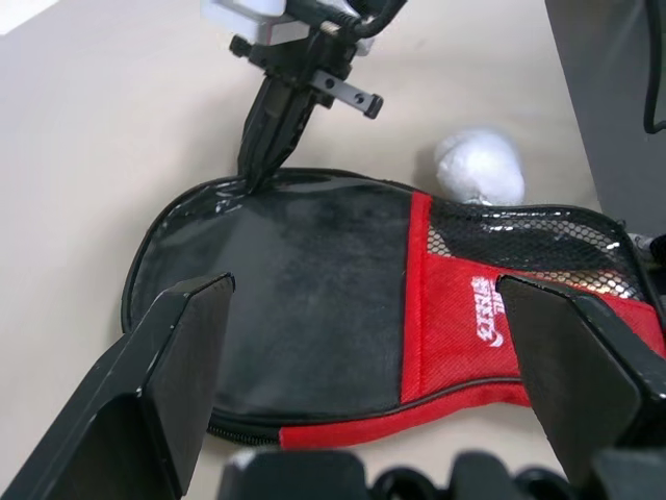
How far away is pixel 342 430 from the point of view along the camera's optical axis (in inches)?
6.92

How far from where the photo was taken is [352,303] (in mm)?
214

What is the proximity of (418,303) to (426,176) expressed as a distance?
0.370 ft

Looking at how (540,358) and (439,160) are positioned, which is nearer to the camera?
(540,358)

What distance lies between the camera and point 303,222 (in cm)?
24.8

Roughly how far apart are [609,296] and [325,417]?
0.151 m

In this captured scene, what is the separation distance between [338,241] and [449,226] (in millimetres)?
64

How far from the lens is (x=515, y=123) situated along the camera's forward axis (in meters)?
0.317

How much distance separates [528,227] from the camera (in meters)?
0.236

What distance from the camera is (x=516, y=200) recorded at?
263 millimetres

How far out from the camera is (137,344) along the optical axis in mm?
65

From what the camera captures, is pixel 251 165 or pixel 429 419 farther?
pixel 251 165

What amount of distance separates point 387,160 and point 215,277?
0.221 meters

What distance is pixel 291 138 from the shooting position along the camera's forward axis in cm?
24.5

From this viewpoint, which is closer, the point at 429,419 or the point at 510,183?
the point at 429,419

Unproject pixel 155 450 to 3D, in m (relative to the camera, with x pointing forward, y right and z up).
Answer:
(0.063, -0.028, -0.031)

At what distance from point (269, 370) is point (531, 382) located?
135 millimetres

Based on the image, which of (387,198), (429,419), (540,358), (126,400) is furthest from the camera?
(387,198)

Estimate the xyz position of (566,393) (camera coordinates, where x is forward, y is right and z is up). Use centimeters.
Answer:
(7.5, 4.3, -2.6)

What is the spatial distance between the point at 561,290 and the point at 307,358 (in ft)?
0.453

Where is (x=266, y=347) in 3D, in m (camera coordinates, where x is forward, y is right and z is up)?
(0.205, -0.033, -0.048)

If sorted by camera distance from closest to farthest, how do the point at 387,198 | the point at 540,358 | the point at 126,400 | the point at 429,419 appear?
the point at 126,400 → the point at 540,358 → the point at 429,419 → the point at 387,198

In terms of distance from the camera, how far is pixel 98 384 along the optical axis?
0.195 ft
